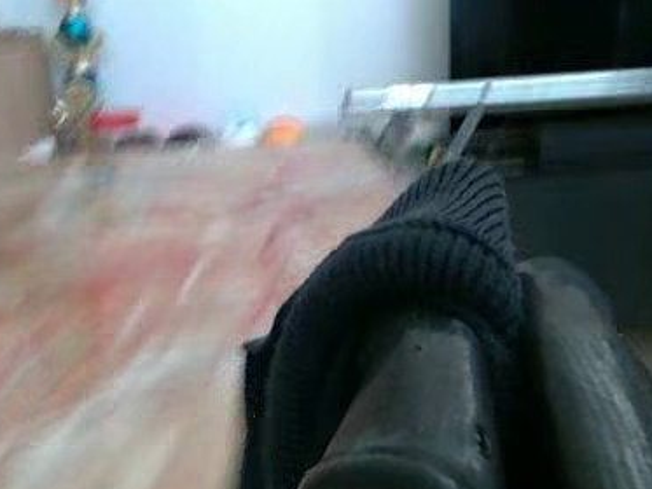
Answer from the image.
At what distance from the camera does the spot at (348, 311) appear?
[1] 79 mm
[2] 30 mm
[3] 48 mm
1
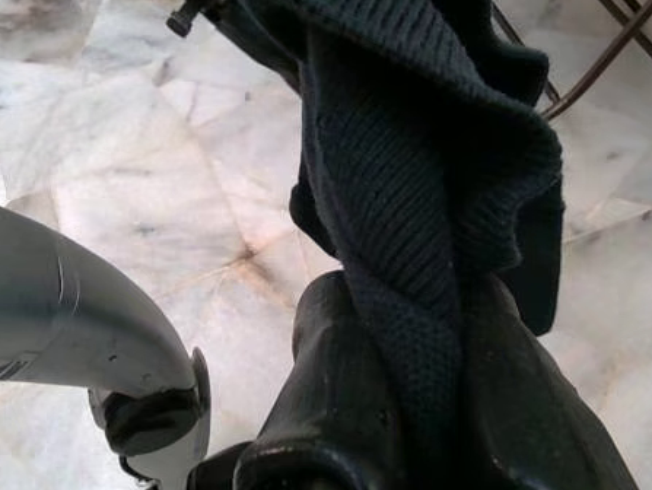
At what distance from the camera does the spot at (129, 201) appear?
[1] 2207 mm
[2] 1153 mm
2
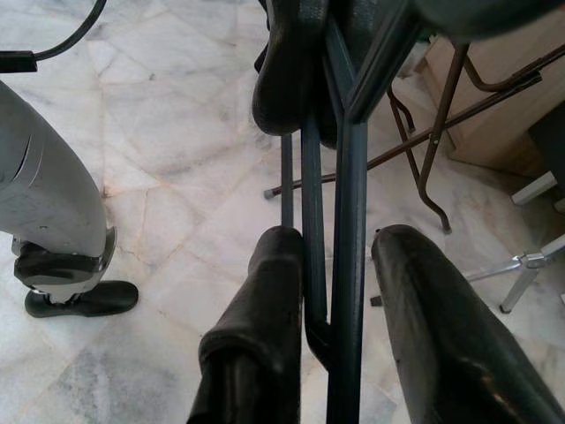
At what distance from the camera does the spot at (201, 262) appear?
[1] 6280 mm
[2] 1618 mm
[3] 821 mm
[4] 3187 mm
3
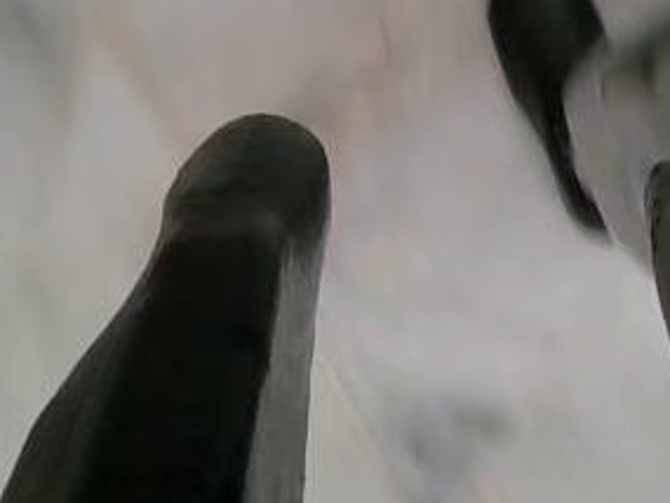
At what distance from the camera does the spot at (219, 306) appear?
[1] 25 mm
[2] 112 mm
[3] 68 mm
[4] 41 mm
3
